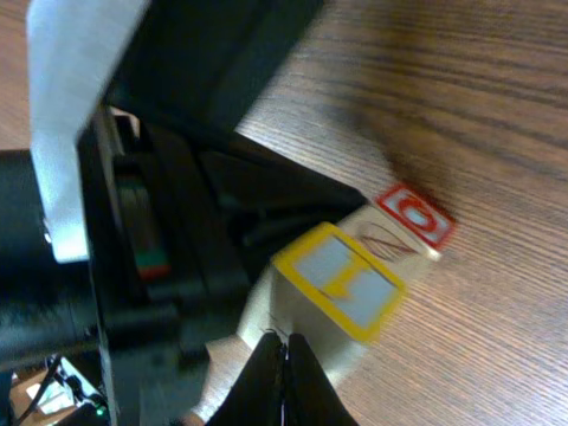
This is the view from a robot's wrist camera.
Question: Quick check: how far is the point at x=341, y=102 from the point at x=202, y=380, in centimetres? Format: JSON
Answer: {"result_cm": 12.5}

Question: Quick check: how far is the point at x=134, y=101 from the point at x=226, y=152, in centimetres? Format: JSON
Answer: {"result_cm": 3.8}

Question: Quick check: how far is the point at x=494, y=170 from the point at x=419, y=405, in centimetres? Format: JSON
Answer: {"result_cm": 12.2}

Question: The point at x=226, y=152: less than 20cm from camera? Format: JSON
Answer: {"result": true}

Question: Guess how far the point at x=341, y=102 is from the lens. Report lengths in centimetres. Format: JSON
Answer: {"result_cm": 16.7}

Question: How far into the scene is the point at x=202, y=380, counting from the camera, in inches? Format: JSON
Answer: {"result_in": 3.4}

